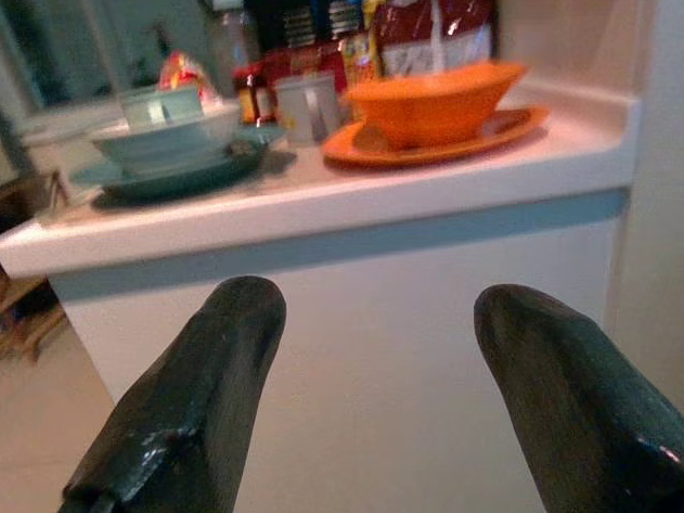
**Find the depth of the pale green bowl @ <166, 131>.
1. 39.6cm
2. 21.3cm**
1.

**Give me the range from the camera to the white counter @ <321, 202>.
1. 36.4cm
2. 52.3cm**
1.

**Is point <315, 201> located more distant from the camera compared to point <491, 294>?
1. Yes
2. No**
1.

**Going by depth from the camera, is point <579, 205> the nearer one relative to point <650, 55>?
1. Yes
2. No**
2.

**what is distance of point <441, 410> to the camera
1. 103.7cm
2. 48.1cm**
2.

